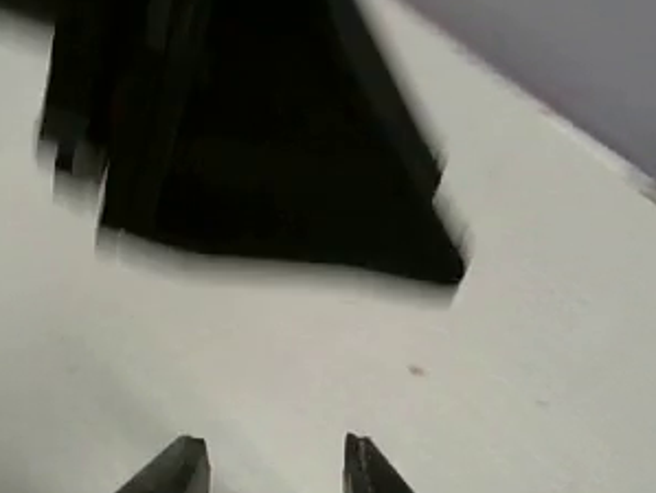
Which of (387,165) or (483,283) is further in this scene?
(483,283)

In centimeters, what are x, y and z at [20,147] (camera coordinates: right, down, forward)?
(-18.7, -5.9, 53.0)

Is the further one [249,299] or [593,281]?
[593,281]

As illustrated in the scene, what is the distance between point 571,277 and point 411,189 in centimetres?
37.1

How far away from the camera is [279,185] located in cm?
18.5

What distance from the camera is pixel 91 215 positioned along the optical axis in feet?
1.67

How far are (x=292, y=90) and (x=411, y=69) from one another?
462 mm

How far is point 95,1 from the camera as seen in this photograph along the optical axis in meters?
0.17

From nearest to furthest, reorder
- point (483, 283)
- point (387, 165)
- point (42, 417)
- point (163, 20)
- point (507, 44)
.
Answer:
point (163, 20) < point (387, 165) < point (42, 417) < point (483, 283) < point (507, 44)

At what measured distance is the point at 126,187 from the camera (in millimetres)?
180

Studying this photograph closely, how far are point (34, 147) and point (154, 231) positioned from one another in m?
0.38

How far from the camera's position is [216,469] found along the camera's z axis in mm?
429

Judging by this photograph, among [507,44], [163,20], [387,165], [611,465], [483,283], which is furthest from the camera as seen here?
[507,44]

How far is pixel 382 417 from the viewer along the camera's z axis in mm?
460

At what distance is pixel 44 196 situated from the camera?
1.680 feet

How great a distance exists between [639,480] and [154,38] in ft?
1.30

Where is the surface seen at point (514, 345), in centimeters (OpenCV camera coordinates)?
(10.9, 5.8, 50.1)

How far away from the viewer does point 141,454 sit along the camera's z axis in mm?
427

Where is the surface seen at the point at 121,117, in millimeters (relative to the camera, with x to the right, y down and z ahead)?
(-41, -26, 176)

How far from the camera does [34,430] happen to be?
42.6cm

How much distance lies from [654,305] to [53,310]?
35.8 cm

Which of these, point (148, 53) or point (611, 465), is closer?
point (148, 53)

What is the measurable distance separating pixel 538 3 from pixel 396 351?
0.878 ft
